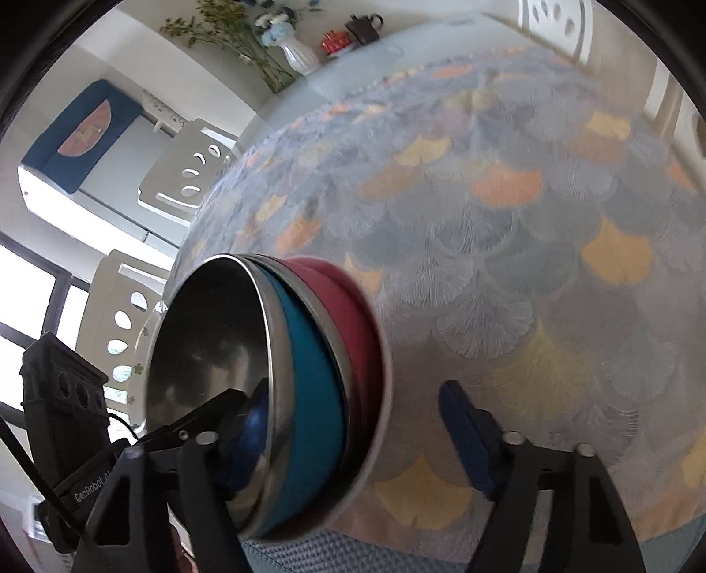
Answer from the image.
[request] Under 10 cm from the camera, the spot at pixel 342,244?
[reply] No
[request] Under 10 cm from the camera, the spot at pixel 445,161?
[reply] No
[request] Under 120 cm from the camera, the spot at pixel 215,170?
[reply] Yes
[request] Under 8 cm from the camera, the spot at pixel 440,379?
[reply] No
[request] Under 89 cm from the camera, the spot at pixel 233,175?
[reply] Yes
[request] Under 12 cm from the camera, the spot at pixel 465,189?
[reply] No
